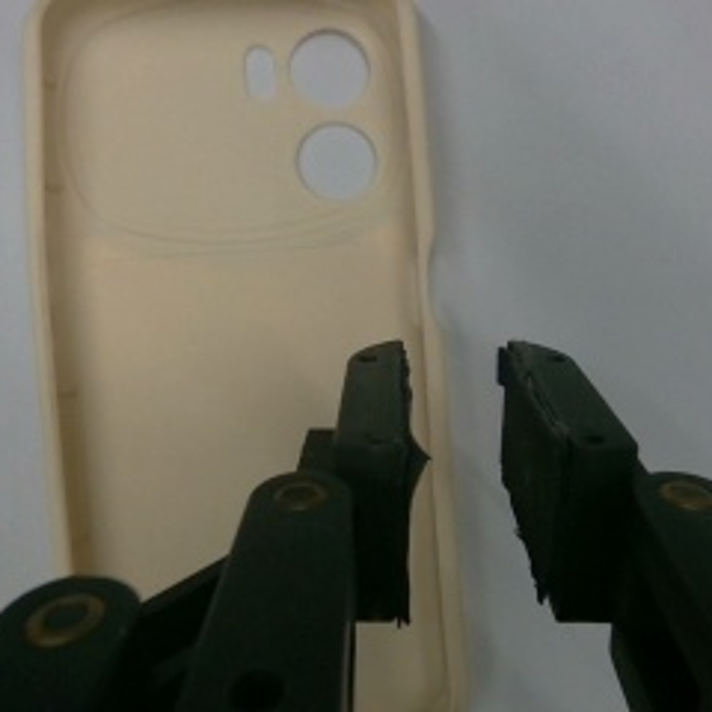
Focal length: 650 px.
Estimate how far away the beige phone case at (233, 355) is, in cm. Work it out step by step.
Real size ≈ 8.5 cm
Endpoints: (44, 370), (437, 340)
Size in the image = √((437 - 44)² + (370 - 340)²) = 394 px
Distance from the camera = focal length · real size / size in the image = 650 · 8.5 / 394 = 14.0 cm
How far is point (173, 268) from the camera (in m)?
0.140
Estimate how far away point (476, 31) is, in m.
0.145
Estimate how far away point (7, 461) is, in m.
0.138
